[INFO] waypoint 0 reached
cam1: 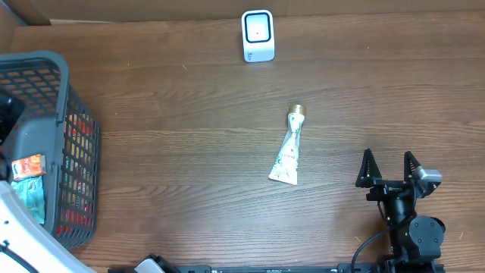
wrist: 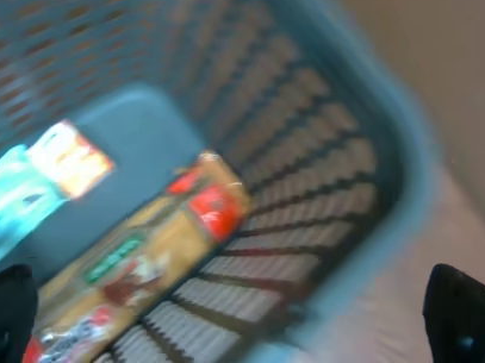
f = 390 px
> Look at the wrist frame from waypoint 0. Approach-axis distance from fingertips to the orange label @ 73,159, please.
292mm.
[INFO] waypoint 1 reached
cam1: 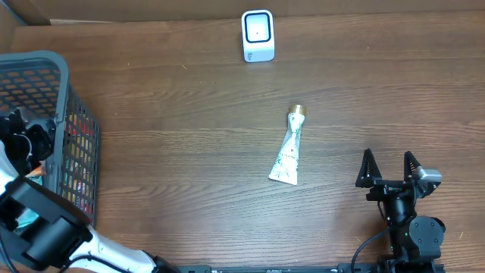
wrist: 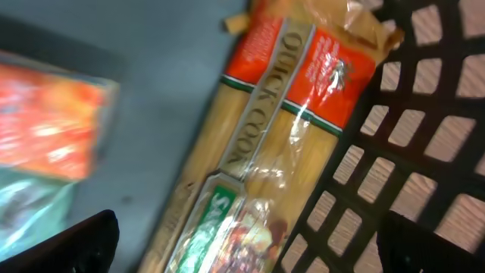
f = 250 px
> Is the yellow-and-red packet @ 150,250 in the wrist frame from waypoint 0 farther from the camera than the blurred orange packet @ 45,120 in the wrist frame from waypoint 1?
Yes.
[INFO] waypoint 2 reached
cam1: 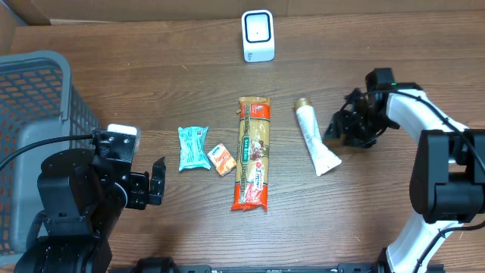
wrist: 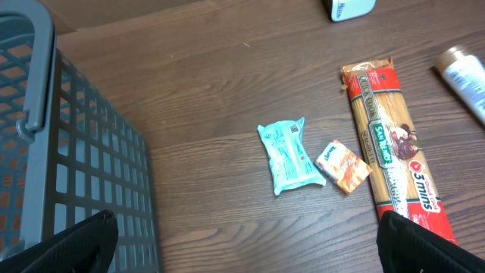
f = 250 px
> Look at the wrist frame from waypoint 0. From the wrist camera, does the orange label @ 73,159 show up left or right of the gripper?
Left.
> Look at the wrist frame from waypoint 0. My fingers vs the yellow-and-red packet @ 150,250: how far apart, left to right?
76mm left.
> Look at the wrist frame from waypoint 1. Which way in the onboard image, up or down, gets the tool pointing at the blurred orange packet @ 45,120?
Up.
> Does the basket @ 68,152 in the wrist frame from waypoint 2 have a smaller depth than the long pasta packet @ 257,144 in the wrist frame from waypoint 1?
No.
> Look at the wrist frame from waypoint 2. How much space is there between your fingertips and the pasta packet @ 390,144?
364mm.
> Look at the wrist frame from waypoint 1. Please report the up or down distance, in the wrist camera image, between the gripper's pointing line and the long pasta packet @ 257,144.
7mm up.
